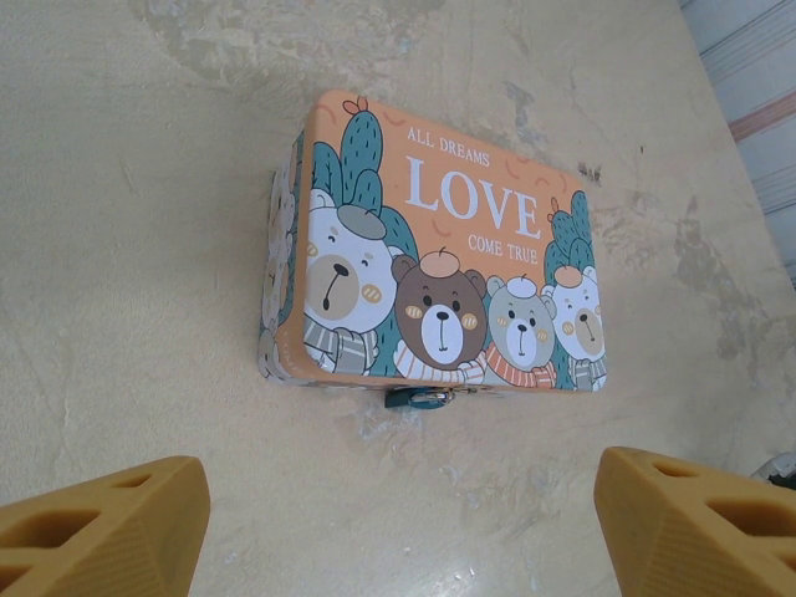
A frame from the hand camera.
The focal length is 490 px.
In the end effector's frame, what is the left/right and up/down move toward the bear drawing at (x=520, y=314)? right 5.9 cm, down 4.2 cm
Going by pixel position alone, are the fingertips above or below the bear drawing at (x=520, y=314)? below
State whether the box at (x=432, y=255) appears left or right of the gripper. right
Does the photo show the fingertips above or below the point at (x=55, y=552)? above
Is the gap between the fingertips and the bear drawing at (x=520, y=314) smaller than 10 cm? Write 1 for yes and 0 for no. 0
